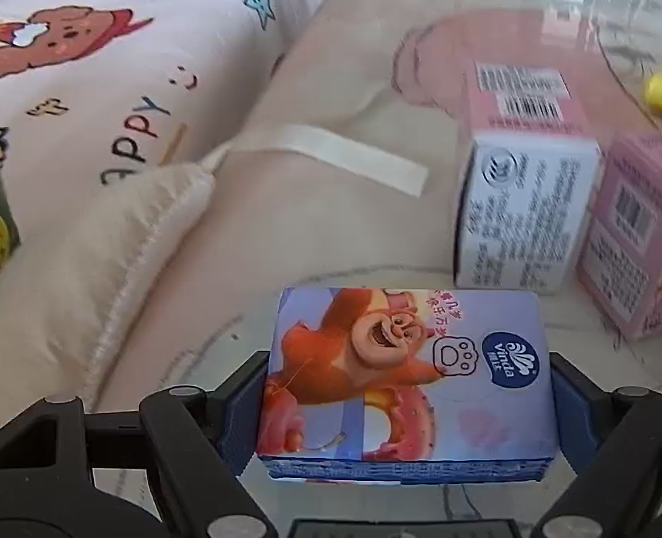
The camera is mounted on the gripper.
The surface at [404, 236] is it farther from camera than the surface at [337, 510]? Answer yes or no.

yes

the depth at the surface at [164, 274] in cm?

25.8 cm

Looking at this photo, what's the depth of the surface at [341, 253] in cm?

26.8 cm

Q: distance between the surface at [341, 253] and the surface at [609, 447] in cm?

19.5 cm

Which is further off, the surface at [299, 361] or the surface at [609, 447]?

the surface at [299, 361]

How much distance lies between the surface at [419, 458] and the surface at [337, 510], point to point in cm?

6.5 cm

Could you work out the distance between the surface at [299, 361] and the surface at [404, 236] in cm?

15.6 cm

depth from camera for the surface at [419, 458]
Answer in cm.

11.8 cm

